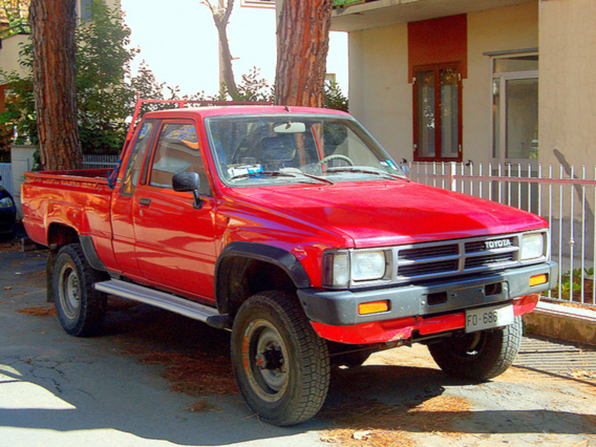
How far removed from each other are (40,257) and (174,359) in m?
7.27

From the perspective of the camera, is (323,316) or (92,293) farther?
(92,293)

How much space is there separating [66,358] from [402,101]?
361 inches

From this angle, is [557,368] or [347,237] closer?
[347,237]

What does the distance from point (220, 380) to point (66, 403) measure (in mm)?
1173

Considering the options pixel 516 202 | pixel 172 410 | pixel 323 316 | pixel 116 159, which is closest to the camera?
pixel 323 316

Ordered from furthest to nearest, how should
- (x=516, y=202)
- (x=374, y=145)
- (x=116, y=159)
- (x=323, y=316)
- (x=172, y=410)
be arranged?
(x=116, y=159) → (x=516, y=202) → (x=374, y=145) → (x=172, y=410) → (x=323, y=316)

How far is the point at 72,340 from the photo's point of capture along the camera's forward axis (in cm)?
732

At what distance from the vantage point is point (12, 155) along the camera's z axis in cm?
1795

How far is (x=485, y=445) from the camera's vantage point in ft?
15.0

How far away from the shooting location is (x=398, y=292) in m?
4.47

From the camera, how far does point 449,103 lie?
13506 millimetres

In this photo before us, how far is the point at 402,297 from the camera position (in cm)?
448

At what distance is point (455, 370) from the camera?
234 inches

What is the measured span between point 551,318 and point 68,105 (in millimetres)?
9514

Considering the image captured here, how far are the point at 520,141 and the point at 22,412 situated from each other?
950 cm

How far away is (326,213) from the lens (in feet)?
15.8

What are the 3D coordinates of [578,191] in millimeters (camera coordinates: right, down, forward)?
(3447, -397, 9552)

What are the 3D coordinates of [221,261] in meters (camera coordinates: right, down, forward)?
(-0.51, 0.25, 5.14)

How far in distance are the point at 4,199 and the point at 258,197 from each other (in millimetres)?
11091

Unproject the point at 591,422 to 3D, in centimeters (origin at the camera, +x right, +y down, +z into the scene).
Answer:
(189, 128, 500)

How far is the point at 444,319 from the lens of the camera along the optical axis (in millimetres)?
4750

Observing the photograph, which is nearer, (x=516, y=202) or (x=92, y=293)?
(x=92, y=293)
